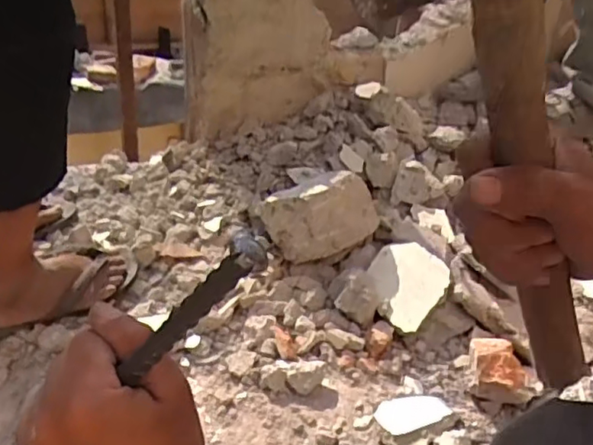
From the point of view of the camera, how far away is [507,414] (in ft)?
2.760

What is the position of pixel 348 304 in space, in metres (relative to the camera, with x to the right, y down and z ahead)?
(0.082, 0.129, 0.954)

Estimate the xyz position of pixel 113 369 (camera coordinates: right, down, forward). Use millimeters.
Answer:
(-89, 71, 300)

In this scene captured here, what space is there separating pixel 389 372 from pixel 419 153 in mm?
590

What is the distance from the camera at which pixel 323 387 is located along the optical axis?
866mm

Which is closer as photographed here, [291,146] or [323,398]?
[323,398]

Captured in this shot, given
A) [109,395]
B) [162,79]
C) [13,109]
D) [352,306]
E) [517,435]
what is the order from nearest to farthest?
1. [109,395]
2. [517,435]
3. [13,109]
4. [352,306]
5. [162,79]

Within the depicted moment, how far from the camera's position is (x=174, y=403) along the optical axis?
30.4 centimetres

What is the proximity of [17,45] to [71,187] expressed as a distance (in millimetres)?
540

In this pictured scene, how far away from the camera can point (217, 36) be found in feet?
4.304

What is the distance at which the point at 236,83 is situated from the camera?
1.337 meters

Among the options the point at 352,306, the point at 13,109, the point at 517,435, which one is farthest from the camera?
the point at 352,306

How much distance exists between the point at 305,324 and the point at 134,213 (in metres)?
0.436

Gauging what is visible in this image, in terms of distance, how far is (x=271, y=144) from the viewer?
4.226ft

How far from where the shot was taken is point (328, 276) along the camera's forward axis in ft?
3.405

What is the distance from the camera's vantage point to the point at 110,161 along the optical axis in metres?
1.331

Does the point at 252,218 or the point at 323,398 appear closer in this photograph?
the point at 323,398

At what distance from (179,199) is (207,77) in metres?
0.282

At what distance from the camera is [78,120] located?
2.196 m

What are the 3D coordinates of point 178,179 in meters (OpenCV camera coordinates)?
(-0.239, -0.087, 1.253)

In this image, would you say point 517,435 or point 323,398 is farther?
point 323,398

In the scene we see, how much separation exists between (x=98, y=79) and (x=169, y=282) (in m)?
1.383

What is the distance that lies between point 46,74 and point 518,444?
2.440ft
